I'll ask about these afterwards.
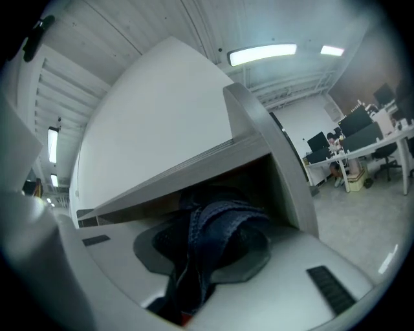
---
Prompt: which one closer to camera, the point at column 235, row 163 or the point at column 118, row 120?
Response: the point at column 235, row 163

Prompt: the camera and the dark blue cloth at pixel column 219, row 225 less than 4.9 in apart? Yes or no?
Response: yes

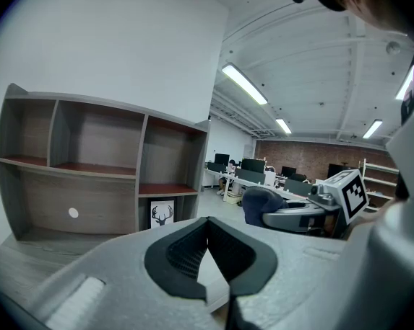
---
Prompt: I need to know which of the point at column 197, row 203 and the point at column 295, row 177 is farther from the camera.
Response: the point at column 295, row 177

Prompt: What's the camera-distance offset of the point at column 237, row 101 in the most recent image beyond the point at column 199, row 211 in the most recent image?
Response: 20.6 in

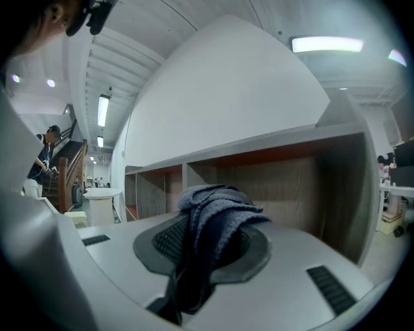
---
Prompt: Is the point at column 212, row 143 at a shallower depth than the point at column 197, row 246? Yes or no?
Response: no

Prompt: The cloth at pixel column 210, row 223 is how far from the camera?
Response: 3.3 in

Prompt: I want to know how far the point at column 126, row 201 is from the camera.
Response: 20.0 in

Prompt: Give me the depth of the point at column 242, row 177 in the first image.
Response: 6.6 in

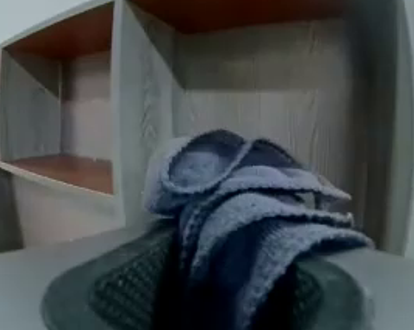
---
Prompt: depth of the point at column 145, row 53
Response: 9.3 in

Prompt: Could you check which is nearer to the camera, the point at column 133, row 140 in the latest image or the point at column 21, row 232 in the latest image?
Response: the point at column 133, row 140 in the latest image

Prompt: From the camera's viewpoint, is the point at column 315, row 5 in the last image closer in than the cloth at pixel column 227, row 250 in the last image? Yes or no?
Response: no

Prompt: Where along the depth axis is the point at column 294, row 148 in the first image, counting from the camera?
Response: 86.5 in

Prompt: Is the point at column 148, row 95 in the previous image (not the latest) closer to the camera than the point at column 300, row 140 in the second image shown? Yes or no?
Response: yes

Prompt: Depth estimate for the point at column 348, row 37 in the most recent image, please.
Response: 9.0 in

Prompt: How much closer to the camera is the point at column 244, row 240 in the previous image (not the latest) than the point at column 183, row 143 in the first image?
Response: 6.6 in

